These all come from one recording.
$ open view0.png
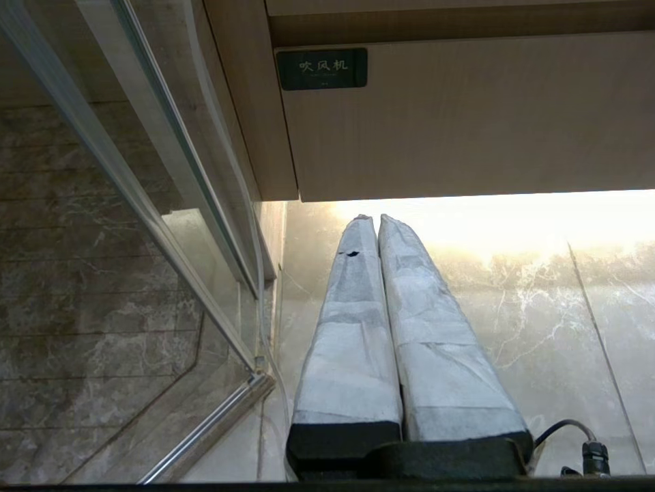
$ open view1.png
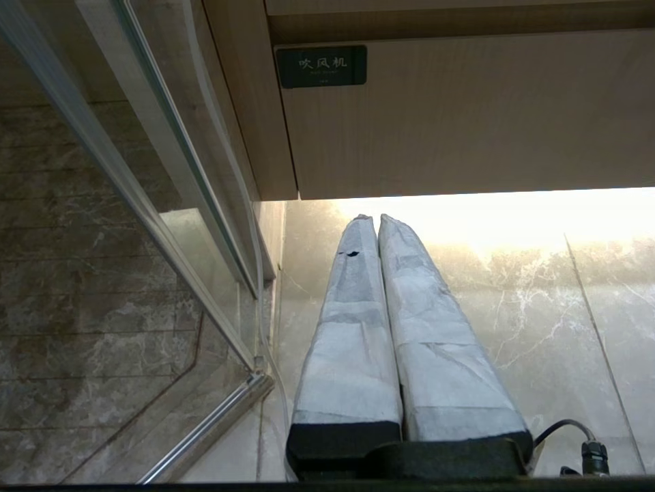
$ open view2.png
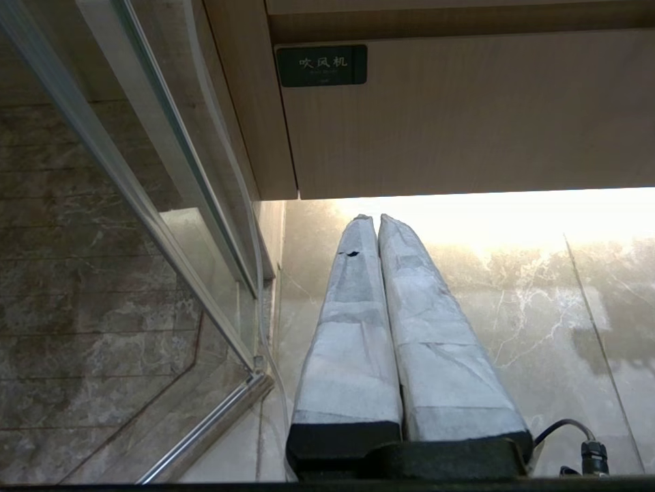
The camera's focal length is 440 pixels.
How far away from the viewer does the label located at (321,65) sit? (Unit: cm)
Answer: 45.9
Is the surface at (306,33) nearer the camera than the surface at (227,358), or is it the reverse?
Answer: surface at (306,33)
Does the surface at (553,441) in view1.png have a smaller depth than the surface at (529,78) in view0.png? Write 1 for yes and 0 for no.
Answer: 0
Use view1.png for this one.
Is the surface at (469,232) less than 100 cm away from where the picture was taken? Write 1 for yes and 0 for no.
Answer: 1
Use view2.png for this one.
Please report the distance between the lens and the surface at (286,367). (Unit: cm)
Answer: 69.0
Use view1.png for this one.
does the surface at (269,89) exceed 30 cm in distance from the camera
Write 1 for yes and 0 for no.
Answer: 1
